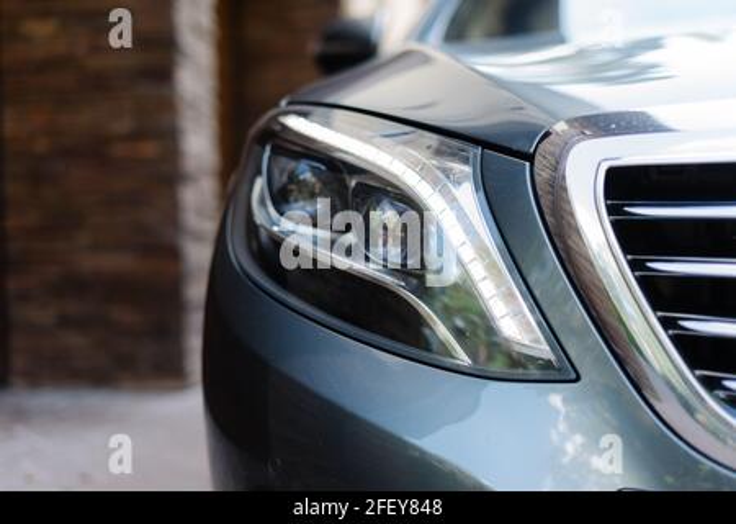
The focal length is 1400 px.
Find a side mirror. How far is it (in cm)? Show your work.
Pixel: (345, 45)
Edges: (316, 61), (375, 28)
Size in pixels = √((375 − 316)² + (61 − 28)²) = 68 px
Physical size ≈ 21.0 cm
Distance = focal length × physical size / size in pixels = 1400 × 21.0 / 68 = 432.4 cm
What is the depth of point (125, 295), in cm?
572.2
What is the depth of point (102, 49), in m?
5.72
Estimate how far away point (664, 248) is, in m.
2.71
